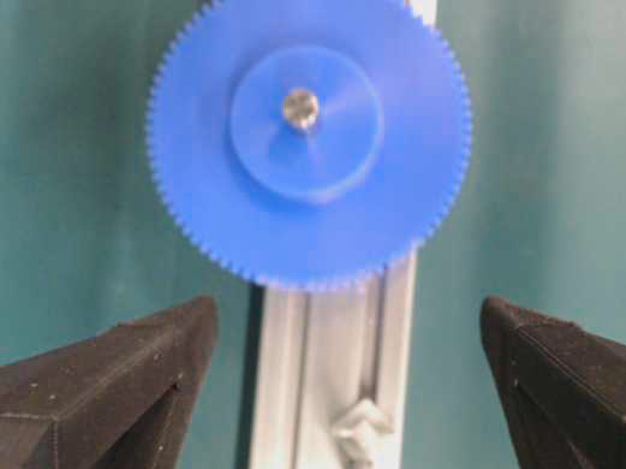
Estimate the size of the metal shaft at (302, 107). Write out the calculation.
Actual span ≈ 1.4 cm
Endpoints: (288, 122), (315, 95)
Apparent span = √((315 - 288)² + (122 - 95)²) = 38 px
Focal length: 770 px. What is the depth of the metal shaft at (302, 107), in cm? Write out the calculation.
Depth = focal length · actual span / apparent span = 770 · 1.4 / 38 = 28.4 cm
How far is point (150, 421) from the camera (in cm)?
13.9
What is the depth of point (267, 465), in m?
0.317
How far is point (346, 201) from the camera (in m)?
0.297
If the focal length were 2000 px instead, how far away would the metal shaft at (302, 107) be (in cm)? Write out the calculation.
Depth = focal length · actual span / apparent span = 2000 · 1.4 / 38 = 73.7 cm
